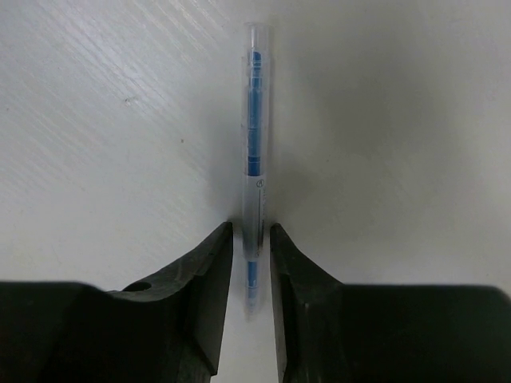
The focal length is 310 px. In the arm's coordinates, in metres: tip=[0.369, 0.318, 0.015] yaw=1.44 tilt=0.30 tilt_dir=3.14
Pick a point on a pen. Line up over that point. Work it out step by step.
Pen: at (256, 63)
Going straight down, the gripper lands at: (250, 229)
Offset right in the picture ≈ 0.004 m
Offset up in the picture ≈ 0.075 m
Picture right, in the arm's axes = (cos(yaw), sin(yaw)) = (cos(1.44), sin(1.44)) = (0.130, 0.991)
Picture up, in the arm's axes = (-sin(yaw), cos(yaw)) = (-0.991, 0.130)
Move = offset right × picture right + offset up × picture up = 0.004 × (0.130, 0.991) + 0.075 × (-0.991, 0.130) = (-0.074, 0.014) m
Target = tip + move = (0.369, 0.318) + (-0.074, 0.014) = (0.295, 0.332) m
Length of the move = √((-0.074)² + 0.014²) = 0.075 m
Lined up to begin with (within 0.02 m)? 0.075 ≥ 0.02, so no
